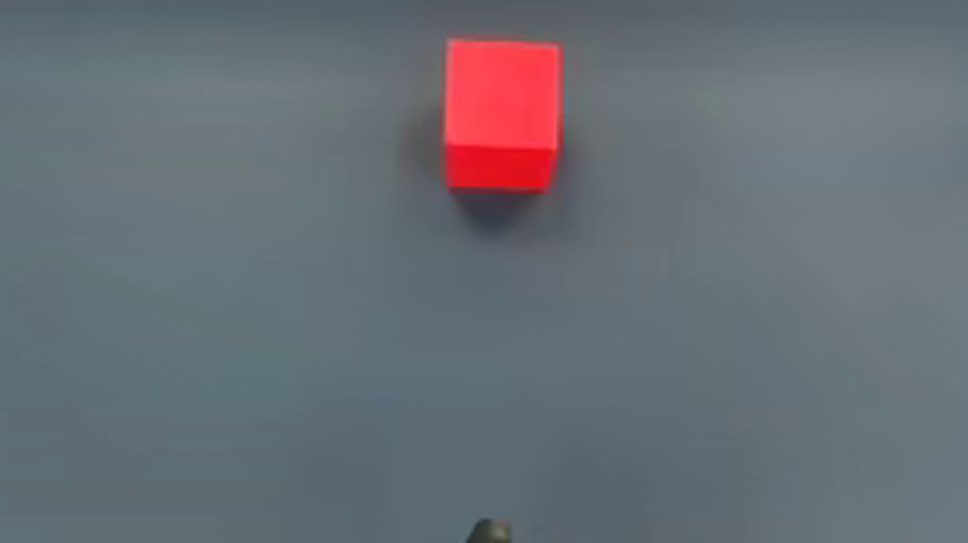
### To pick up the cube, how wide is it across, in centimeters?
3.1 centimeters

